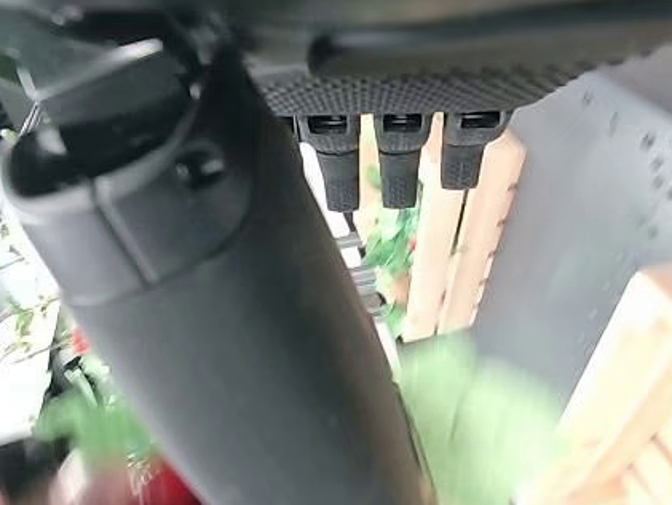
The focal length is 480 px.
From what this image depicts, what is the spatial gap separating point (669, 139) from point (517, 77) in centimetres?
41.9

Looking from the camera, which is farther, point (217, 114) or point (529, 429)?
point (529, 429)

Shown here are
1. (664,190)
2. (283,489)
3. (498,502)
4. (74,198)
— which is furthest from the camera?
(664,190)

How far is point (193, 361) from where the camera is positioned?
6.0cm

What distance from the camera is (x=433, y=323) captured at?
31.89 inches

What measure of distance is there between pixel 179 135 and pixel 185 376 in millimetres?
30

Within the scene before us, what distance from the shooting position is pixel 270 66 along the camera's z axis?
6.0 cm

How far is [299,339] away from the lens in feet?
0.212

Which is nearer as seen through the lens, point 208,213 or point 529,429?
point 208,213

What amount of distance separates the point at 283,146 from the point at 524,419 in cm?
12.6

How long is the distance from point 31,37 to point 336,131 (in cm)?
9.0

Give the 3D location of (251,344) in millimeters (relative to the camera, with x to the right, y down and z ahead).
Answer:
(-11, 12, 61)

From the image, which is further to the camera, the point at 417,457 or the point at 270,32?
the point at 417,457

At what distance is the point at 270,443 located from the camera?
0.069 m

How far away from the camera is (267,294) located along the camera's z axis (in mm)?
61

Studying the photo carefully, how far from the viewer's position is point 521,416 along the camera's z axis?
14.8cm

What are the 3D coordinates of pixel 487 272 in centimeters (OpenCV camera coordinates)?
(23.5, 3.0, 74.5)

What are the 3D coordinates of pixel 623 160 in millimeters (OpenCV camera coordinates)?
(267, -86, 445)

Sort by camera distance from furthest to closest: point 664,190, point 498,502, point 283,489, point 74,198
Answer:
point 664,190 > point 498,502 > point 283,489 > point 74,198

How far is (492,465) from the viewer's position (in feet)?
0.462

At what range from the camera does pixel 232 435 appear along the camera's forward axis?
67 millimetres

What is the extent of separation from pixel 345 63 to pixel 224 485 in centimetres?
6.2
